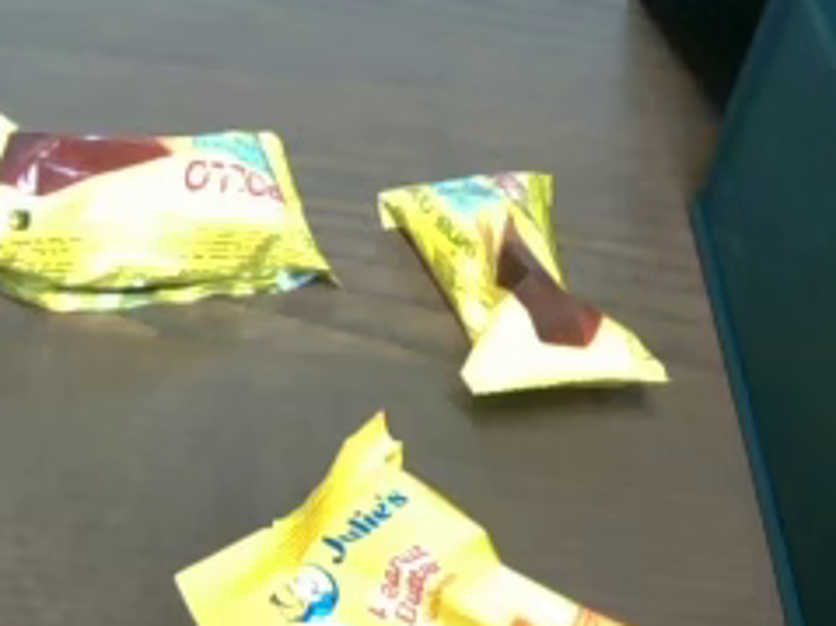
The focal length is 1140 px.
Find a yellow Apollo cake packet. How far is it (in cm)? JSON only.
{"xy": [99, 218], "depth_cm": 29.9}
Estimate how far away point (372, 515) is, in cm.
23.7
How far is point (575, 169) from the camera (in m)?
0.380
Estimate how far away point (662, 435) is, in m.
0.303
